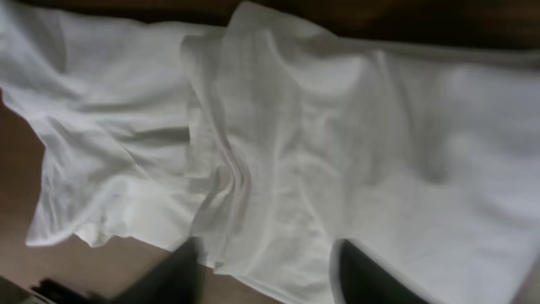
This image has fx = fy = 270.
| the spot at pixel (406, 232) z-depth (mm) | 161 |
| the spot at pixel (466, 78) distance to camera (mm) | 130 |
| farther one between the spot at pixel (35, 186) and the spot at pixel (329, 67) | spot at pixel (35, 186) |
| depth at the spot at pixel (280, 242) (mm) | 197 |
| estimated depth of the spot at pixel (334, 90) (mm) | 151 |
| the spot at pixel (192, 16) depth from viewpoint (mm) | 181 |
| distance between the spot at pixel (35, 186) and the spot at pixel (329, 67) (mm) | 395 |
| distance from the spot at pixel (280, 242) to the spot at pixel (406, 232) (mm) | 83 |
